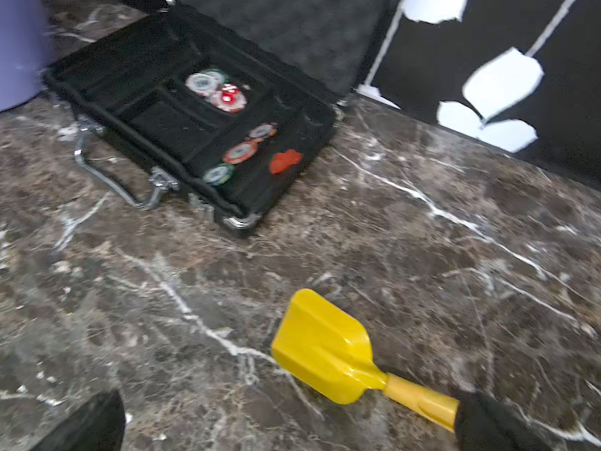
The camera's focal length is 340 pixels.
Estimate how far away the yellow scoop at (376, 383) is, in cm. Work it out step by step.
Actual span ≈ 14.7 cm
Edge pixels: (282, 319), (435, 423)
Span in pixels = sqrt((435 - 282)^2 + (423 - 319)^2) = 185 px
Distance = focal length * actual span / span in pixels = 340 * 14.7 / 185 = 27.0 cm
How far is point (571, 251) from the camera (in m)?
0.420
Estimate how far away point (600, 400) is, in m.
0.327
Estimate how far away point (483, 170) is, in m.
0.472
